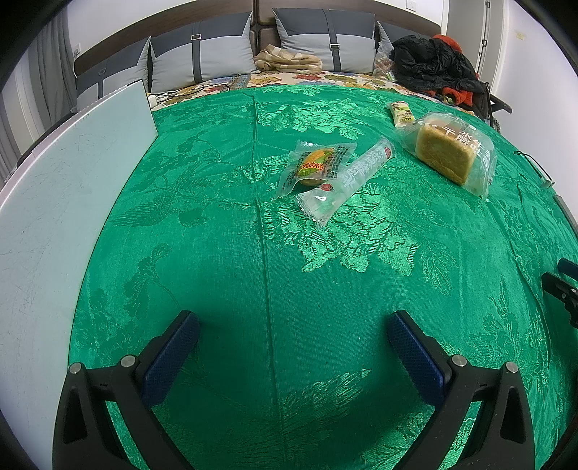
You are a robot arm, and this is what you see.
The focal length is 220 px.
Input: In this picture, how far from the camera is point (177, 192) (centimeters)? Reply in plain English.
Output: From where the picture was taken, point (177, 192) is about 17.9 centimetres away.
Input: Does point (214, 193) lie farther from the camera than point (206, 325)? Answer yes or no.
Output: Yes
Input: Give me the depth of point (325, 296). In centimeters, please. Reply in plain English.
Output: Measured from the camera, point (325, 296) is 12.2 centimetres away.
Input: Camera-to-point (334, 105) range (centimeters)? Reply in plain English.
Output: Point (334, 105) appears at a camera distance of 31.1 centimetres.
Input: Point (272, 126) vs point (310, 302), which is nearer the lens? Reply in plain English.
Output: Between point (272, 126) and point (310, 302), the one closer to the camera is point (310, 302).
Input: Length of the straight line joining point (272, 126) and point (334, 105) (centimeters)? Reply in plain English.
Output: The vector from point (272, 126) to point (334, 105) has a length of 14.1 centimetres.
